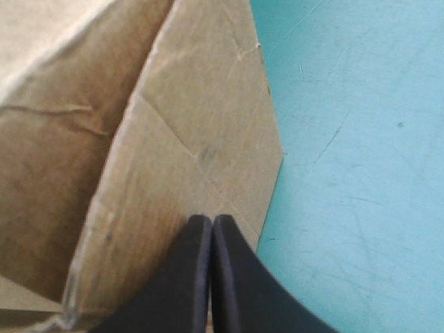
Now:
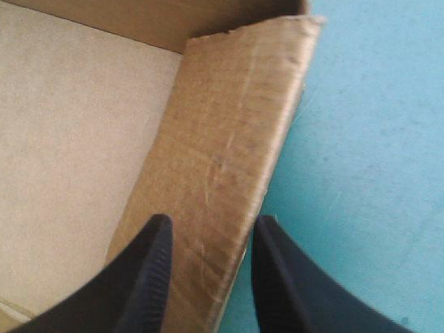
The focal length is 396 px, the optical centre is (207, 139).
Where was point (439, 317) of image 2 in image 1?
[427, 123]
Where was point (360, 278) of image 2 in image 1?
[363, 101]
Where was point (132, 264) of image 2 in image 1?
on the gripper
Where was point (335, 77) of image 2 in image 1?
out of view
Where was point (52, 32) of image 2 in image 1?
out of view
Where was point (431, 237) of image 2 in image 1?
[416, 71]
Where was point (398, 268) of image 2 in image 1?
[392, 92]
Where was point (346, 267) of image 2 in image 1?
[352, 94]
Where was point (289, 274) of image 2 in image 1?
on the gripper
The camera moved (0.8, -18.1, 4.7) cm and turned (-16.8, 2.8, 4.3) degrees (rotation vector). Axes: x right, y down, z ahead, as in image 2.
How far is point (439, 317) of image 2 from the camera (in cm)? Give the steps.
In image 1: (427, 123)
Lens distortion: small
Without the rotation = (427, 123) rotated by (16.8, -2.8, -4.3) degrees = (409, -13)
Shift in y = -13 - 317 = -330 px
Pixels from centre = -13 - 139 = -152 px
Depth = (focal length * move down - pixels from centre * move ahead) / shift = (396 * (-18.1) - (-152) * 4.7) / (-330) = (-7167.6 - (-714.4)) / (-330) = -6453.2 / (-330) = 19.6 cm
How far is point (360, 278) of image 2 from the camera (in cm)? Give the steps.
In image 1: (363, 101)
Lens distortion: small
Without the rotation = (363, 101) rotated by (16.8, -2.8, -4.3) degrees = (344, -33)
Shift in y = -33 - 278 = -311 px
Pixels from centre = -33 - 139 = -172 px
Depth = (focal length * move down - pixels from centre * move ahead) / shift = (396 * (-18.1) - (-172) * 4.7) / (-311) = (-7167.6 - (-808.4)) / (-311) = -6359.2 / (-311) = 20.4 cm
